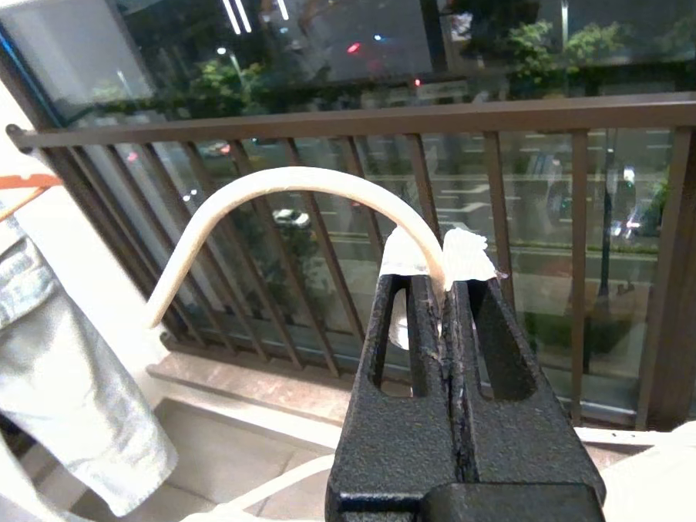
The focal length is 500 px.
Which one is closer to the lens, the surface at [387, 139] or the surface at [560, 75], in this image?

The surface at [560, 75]

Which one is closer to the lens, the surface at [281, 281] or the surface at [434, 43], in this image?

The surface at [434, 43]

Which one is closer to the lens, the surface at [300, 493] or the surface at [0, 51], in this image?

The surface at [0, 51]

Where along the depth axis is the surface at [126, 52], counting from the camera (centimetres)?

101.9 centimetres

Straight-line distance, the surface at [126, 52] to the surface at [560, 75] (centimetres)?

82.3 centimetres

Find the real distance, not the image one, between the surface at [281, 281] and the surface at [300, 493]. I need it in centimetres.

68.0 centimetres

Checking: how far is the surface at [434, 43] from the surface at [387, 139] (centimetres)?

16.8 centimetres

